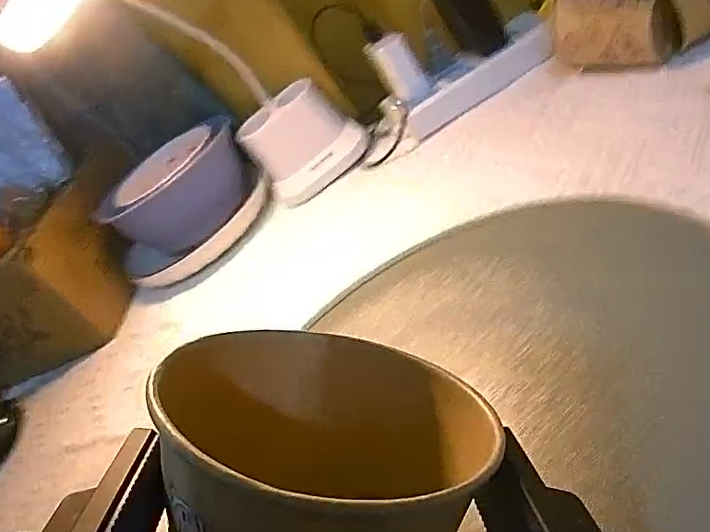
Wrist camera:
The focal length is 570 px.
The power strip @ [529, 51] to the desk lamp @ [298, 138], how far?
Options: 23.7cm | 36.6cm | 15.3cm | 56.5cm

23.7cm

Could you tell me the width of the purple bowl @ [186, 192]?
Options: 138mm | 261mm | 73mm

138mm

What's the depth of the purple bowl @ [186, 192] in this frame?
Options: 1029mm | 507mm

507mm

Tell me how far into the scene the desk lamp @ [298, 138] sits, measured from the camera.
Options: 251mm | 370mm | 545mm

545mm

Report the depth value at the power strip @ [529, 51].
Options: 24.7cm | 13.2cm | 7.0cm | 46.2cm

46.2cm

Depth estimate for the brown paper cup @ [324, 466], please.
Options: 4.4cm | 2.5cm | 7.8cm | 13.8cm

13.8cm

